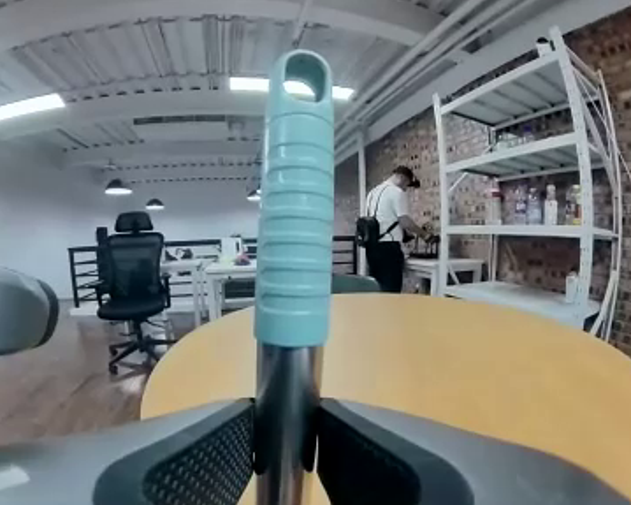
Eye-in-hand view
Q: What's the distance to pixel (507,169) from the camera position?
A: 168 cm
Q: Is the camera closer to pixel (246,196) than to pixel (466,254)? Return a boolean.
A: false
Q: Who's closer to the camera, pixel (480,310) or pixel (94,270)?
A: pixel (480,310)
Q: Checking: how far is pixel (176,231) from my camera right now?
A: 495 cm
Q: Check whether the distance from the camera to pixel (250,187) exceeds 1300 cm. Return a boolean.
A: false
